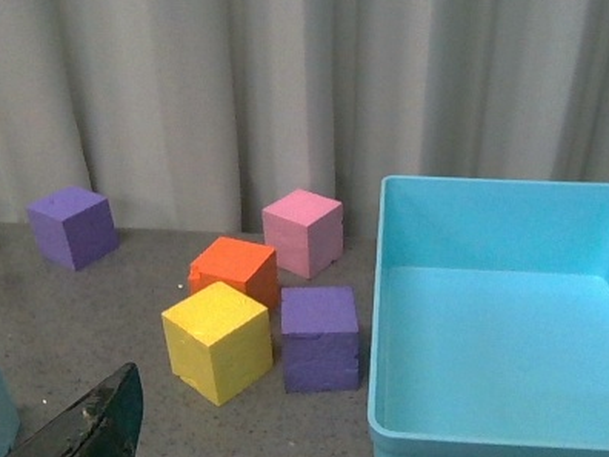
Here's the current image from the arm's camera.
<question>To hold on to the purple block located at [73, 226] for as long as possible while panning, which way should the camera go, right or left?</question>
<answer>Left.</answer>
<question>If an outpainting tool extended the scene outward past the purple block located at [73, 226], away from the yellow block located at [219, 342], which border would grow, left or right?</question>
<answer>Left.</answer>
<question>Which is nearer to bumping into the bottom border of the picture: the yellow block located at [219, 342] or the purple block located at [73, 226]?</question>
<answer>The yellow block.</answer>
